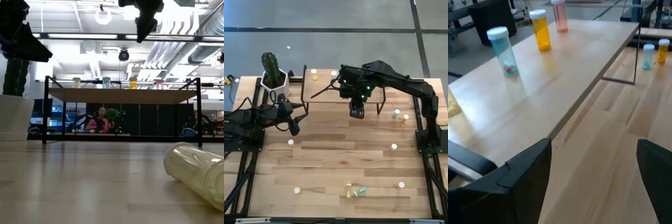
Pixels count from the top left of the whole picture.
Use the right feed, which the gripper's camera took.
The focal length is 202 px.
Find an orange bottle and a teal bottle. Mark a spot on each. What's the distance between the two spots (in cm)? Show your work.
Orange bottle: pixel (540, 30), depth ≈ 33.0 cm
Teal bottle: pixel (501, 51), depth ≈ 27.3 cm
Difference in the image plane ≈ 6.6 cm
Depth difference = 33.0 - 27.3 = 5.7 cm
Total distance = √(difference in the image plane² + depth difference²) = √(6.6² + 5.7²) = 8.7 cm
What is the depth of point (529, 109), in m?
0.224
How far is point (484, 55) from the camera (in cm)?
295.3
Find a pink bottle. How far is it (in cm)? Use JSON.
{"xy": [560, 15], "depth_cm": 40.0}
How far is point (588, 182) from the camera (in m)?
0.311
